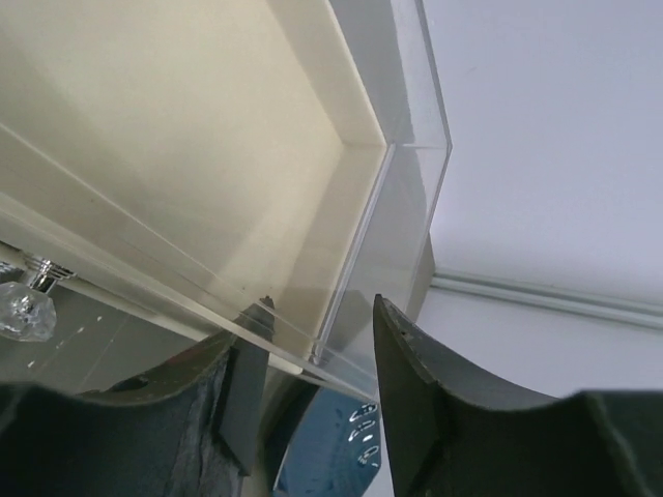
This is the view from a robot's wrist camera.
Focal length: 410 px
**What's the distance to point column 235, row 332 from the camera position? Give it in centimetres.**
10.5 cm

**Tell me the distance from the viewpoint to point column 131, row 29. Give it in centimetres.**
11.2 cm

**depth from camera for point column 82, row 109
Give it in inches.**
4.1 in

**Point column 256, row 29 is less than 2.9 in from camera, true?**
No

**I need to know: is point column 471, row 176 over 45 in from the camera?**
No

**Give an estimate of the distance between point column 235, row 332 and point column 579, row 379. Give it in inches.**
22.1 in

